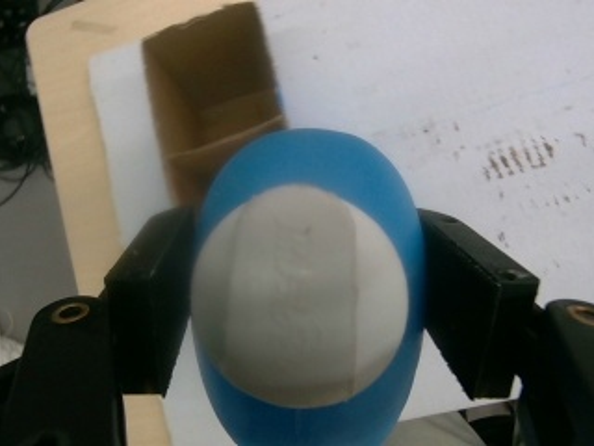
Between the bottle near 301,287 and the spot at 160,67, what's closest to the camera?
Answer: The bottle near 301,287.
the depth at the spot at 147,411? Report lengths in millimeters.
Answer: Roughly 447 millimeters.
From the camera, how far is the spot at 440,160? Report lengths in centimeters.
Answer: Roughly 44.7 centimeters.
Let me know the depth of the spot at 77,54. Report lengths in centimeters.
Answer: Roughly 49.1 centimeters.
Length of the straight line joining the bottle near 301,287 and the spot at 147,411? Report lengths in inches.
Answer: Roughly 18.3 inches.
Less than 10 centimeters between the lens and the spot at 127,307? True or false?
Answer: True.
